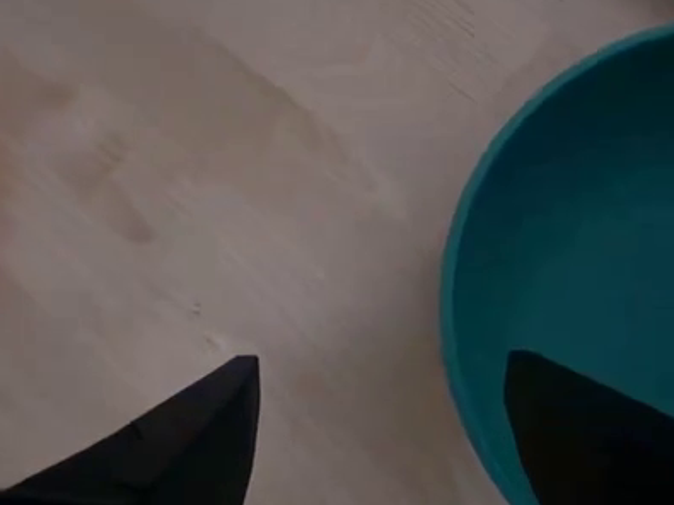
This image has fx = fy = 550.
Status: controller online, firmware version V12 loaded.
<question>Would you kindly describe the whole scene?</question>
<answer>A teal, round, bowl-like object sits at the right edge of the view on a pale surface with a wood-like grain. Two dark gripper fingers reach in from the bottom, with the right one overlapping the teal object. The lighting is rather dim.</answer>
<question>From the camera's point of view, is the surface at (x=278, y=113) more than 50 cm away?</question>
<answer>no</answer>
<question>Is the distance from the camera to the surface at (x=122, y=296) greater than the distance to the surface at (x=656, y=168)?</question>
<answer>yes</answer>
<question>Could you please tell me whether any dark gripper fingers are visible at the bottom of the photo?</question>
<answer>Yes, two are visible.</answer>
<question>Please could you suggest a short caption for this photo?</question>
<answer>Gripper beside a teal bowl</answer>
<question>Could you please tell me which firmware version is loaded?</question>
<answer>The loaded firmware version is V12.</answer>
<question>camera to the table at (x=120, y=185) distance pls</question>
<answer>22.9 cm, roughly.</answer>
